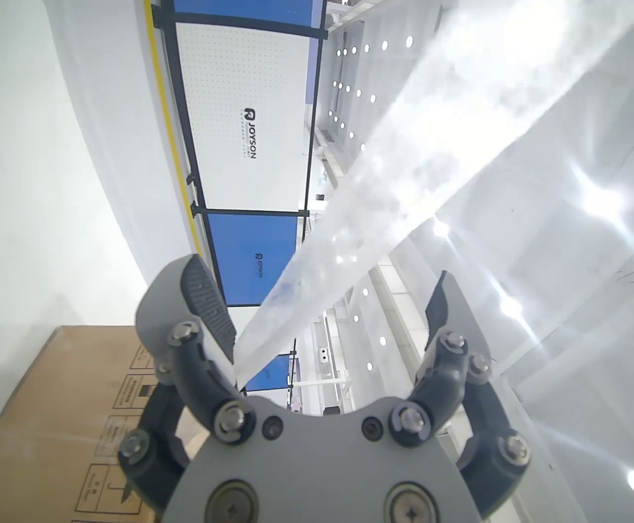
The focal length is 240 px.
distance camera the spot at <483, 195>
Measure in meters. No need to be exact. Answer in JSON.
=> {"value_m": 4.6}
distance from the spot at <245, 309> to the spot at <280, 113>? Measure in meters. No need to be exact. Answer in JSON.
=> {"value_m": 2.5}
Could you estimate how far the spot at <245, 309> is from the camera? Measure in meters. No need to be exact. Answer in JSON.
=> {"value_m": 3.3}
